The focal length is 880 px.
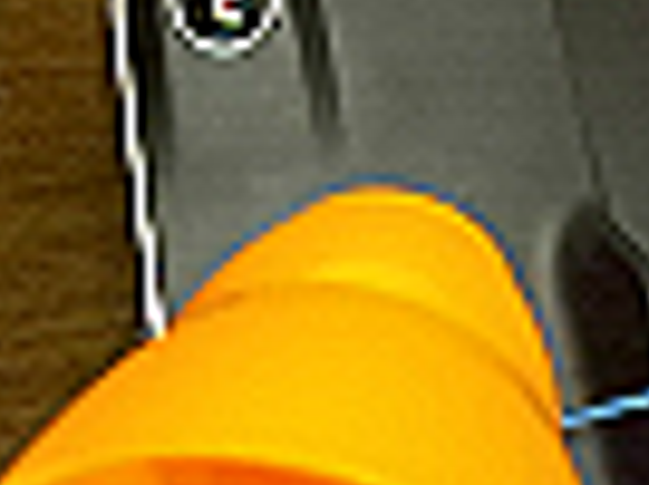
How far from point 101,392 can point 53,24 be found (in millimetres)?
676

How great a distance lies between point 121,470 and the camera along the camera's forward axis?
0.379 ft

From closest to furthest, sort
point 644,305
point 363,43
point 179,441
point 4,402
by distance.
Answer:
1. point 179,441
2. point 644,305
3. point 363,43
4. point 4,402

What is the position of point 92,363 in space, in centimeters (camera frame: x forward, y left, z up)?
(71.4, 18.1, -9.5)

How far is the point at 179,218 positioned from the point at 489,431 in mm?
340

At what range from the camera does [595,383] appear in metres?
0.414

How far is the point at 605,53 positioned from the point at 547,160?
3.99 inches

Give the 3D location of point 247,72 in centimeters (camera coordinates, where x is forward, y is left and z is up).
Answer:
(44.1, 3.8, 8.5)

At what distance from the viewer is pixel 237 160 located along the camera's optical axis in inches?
17.07

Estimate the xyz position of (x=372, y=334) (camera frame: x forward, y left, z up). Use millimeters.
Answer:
(109, -6, -11)

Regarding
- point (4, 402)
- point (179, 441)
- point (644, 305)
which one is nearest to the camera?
point (179, 441)

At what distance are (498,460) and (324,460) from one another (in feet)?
0.071

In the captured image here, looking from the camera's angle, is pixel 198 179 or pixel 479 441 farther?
pixel 198 179

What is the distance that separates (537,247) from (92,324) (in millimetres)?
405

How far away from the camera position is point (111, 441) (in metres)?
0.094

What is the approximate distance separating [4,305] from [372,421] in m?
0.669

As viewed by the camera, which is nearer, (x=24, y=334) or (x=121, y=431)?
(x=121, y=431)

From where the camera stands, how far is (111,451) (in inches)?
3.66

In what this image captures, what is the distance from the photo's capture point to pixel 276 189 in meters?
0.432

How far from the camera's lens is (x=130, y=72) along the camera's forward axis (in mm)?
439

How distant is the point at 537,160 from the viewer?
1.445ft

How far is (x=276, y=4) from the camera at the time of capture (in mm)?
444

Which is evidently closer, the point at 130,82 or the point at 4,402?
the point at 130,82
